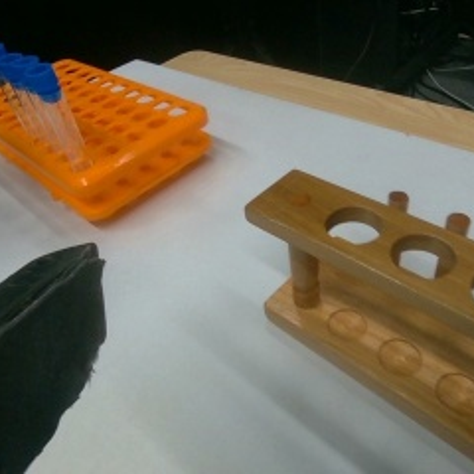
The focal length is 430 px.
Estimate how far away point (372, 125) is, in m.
0.382
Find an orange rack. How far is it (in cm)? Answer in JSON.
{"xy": [145, 137], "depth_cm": 32.3}
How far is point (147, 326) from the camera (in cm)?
25.4
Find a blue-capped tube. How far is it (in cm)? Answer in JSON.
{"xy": [40, 74], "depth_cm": 25.1}
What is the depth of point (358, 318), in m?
0.223
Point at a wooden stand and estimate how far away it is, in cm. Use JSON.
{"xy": [395, 318], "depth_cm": 21.8}
